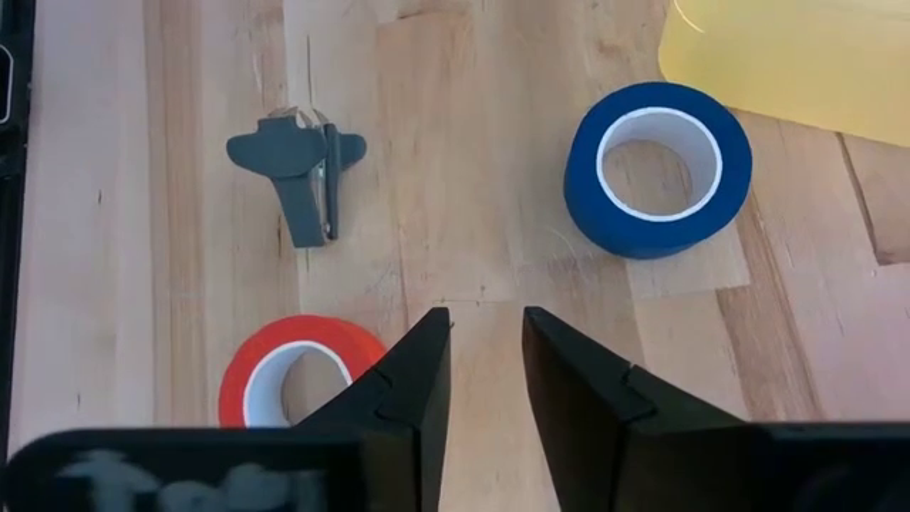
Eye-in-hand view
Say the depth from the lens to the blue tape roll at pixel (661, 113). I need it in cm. 16.4 cm.
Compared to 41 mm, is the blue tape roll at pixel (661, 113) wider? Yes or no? yes
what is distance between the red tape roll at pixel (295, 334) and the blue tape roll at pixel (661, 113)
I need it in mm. They're about 155 mm apart.
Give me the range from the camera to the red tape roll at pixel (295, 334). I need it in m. About 0.169 m from the camera.
